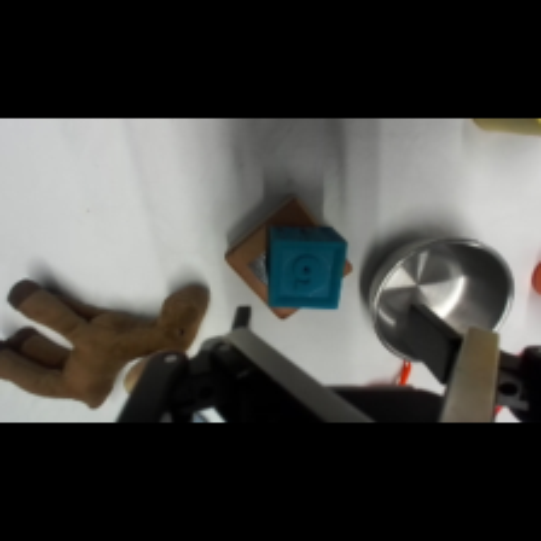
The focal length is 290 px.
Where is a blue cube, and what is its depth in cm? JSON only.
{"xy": [305, 264], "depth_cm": 21.1}
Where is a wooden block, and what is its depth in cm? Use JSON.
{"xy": [247, 257], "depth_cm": 26.8}
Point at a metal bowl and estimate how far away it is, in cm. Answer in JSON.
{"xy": [467, 283], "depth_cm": 30.7}
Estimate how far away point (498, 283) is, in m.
0.278
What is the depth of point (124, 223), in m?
0.293
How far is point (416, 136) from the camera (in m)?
0.272
